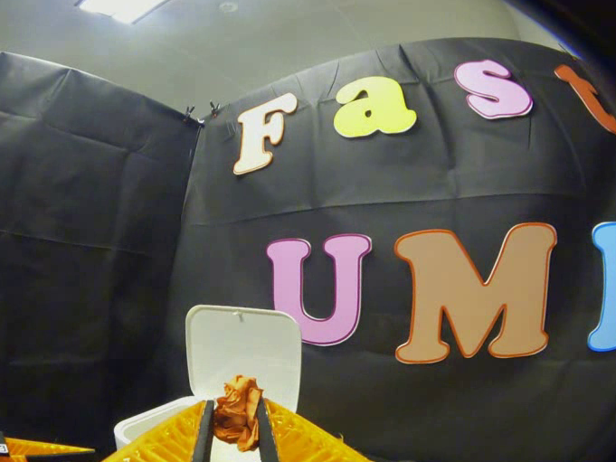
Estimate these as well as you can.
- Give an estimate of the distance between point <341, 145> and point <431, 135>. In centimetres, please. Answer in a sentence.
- I'd say 26.6 cm.
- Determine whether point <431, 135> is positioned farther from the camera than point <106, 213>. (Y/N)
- N
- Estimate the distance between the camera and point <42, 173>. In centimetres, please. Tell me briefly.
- Estimated at 65.6 cm.
